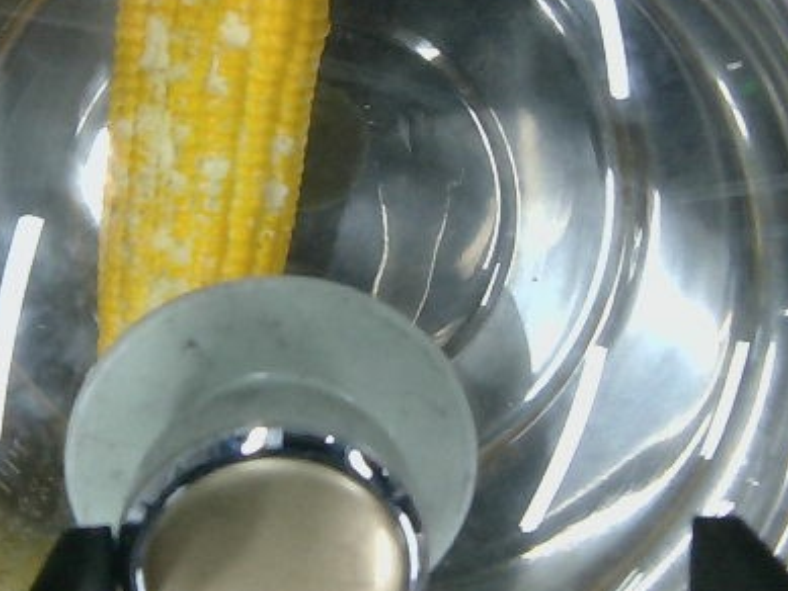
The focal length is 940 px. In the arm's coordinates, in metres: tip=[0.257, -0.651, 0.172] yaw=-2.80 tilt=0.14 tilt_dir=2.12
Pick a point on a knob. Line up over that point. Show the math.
Knob: at (272, 563)
Spot straight below the gripper: (397, 539)
Offset right in the image ≈ -0.021 m
Offset up in the image ≈ 0.011 m, ignoring height (the point only appears below the landing spot because of the viewpoint)
Image right, in the arm's axes = (cos(yaw), sin(yaw)) = (cos(-2.80), sin(-2.80)) = (-0.942, -0.335)
Image up, in the arm's axes = (-sin(yaw), cos(yaw)) = (0.335, -0.942)
Move = offset right × image right + offset up × image up = -0.021 × (-0.942, -0.335) + 0.011 × (0.335, -0.942) = (0.023, -0.003) m
Goal = tip + move = (0.257, -0.651) + (0.023, -0.003) = (0.280, -0.654) m
Length of the move = √(0.023² + (-0.003)²) = 0.023 m
Lined up already (within 0.02 m)? 0.023 ≥ 0.02, so no
